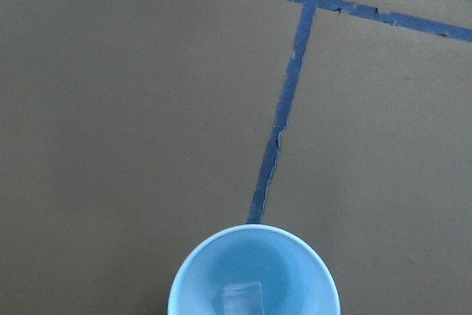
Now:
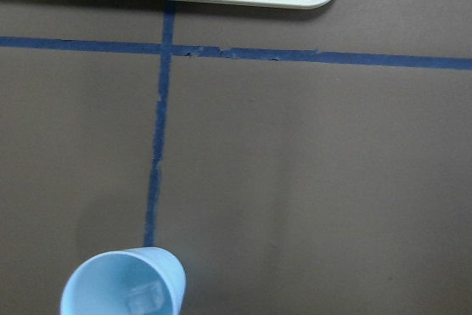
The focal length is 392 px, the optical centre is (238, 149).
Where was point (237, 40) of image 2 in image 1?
[400, 4]
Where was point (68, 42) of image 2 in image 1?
out of view
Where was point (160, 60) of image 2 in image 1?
[302, 11]
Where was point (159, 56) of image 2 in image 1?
[301, 5]
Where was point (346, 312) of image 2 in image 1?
out of view
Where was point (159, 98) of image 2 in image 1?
[293, 55]
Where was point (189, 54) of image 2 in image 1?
[339, 10]
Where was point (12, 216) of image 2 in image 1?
[80, 166]
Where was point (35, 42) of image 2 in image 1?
out of view
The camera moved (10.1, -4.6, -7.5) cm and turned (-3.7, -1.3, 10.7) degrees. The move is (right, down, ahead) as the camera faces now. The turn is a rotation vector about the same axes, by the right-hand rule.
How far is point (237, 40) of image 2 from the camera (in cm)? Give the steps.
Match in image 1: (400, 4)
Lens distortion: small
Without the rotation = (400, 4) rotated by (3.7, 1.3, -10.7) degrees = (382, -57)
Parallax in x = 382 - 237 = 145 px
Pixels from centre = 382 - 238 = 144 px
Depth = (focal length · move right - pixels from centre · move ahead) / parallax = (392 · 10.1 - 144 · (-7.5)) / 145 = (3959.2 - (-1080)) / 145 = 5039.2 / 145 = 34.8 cm
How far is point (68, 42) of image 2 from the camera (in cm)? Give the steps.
Match in image 1: out of view, so can't triangulate
Estimated depth ≈ 35.9 cm
